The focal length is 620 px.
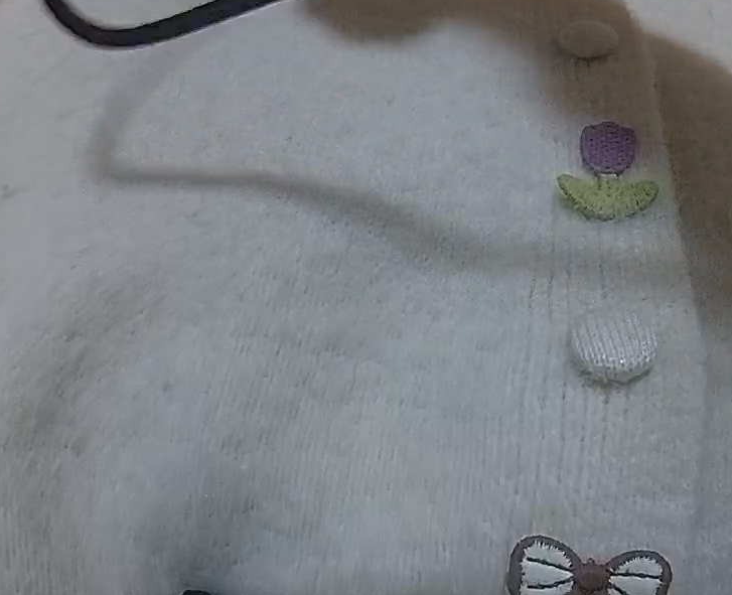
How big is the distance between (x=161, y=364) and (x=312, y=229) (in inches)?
1.79

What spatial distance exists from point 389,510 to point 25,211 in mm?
144

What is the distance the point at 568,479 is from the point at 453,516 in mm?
21

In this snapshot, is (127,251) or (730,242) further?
(127,251)

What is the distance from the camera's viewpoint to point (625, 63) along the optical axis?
15.6 centimetres

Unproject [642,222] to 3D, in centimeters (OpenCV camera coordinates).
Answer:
(6.0, -1.8, 12.6)

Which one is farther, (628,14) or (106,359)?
(628,14)

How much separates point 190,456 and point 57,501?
37mm

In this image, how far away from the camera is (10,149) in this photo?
18.4cm

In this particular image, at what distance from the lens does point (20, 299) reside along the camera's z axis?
0.152 meters

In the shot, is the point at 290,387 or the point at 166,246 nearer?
the point at 290,387

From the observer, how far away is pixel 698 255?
0.123 meters

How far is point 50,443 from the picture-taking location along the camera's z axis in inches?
5.08

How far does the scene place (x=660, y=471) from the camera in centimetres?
9.8

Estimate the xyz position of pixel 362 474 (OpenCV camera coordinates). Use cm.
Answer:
(-0.1, 3.2, 11.1)

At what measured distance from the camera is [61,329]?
0.143m

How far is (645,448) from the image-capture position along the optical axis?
101 mm

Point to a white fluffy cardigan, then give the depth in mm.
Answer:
[297,353], 126 mm
